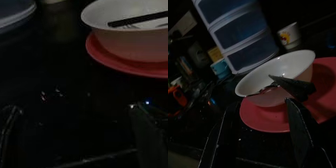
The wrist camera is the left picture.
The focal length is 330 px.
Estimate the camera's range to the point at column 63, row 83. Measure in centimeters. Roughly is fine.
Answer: 34 cm.
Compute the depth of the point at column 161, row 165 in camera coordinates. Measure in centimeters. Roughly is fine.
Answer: The point at column 161, row 165 sits about 9 cm away.
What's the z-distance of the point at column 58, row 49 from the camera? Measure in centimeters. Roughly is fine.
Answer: It's roughly 43 cm from the lens.
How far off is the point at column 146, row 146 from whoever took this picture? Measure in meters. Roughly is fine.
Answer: It's 0.10 m away.
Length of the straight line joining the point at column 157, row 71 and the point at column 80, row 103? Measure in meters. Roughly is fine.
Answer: approx 0.08 m
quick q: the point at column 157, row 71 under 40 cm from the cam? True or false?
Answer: true
